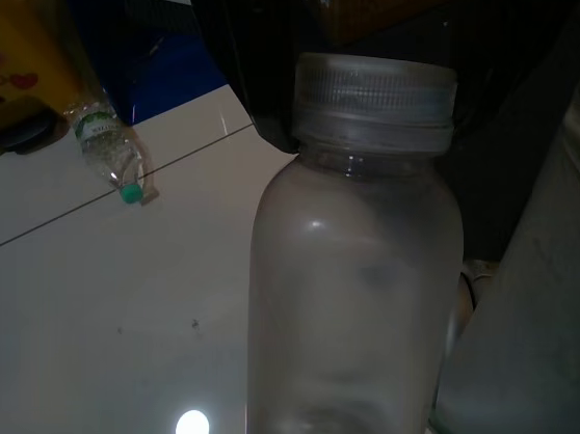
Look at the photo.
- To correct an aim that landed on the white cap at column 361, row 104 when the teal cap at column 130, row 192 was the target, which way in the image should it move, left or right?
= left
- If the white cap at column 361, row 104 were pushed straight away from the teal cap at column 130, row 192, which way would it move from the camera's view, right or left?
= right
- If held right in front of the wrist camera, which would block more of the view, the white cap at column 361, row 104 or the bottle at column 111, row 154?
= the bottle
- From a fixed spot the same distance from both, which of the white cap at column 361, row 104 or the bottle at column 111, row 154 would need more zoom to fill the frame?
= the white cap
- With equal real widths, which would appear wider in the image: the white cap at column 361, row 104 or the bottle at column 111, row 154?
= the white cap
